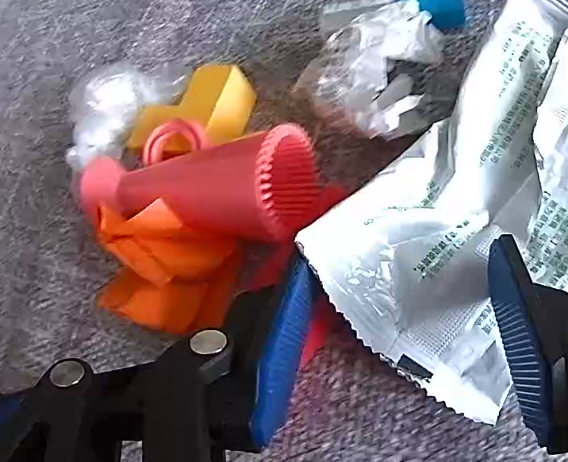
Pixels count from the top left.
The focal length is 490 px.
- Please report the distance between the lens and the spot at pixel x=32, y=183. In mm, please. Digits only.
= 241
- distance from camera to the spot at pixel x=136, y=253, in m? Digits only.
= 0.151
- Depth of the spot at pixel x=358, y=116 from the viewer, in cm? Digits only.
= 14.2
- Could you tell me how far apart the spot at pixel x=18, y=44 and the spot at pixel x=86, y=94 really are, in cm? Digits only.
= 21.2
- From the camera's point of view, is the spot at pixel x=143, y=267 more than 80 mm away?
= Yes
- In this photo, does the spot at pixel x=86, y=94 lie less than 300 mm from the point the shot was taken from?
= Yes
